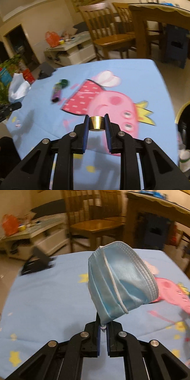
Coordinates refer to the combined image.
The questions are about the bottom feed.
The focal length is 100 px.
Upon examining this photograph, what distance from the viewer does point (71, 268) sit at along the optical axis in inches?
12.72

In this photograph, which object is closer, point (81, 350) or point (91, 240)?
point (81, 350)

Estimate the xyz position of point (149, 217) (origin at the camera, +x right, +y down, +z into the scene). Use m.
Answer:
(0.716, -0.936, 1.036)

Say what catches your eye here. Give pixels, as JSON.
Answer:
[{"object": "wooden dining table", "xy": [169, 209]}]

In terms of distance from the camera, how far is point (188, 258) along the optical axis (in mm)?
1317

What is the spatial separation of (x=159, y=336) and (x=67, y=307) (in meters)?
0.209

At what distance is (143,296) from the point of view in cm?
7.5

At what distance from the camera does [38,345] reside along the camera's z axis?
16.2cm

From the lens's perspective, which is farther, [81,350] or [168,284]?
[168,284]

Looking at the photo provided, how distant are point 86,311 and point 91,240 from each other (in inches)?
26.10

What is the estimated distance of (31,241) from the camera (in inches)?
39.62

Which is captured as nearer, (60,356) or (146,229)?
(60,356)

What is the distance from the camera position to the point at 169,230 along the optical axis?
1.404m

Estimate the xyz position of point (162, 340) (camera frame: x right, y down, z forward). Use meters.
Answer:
(0.132, 0.109, 0.150)

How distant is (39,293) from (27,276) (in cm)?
11.7

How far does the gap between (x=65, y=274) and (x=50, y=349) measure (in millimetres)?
265

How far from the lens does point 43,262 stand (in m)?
0.322

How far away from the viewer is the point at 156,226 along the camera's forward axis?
108.6 centimetres
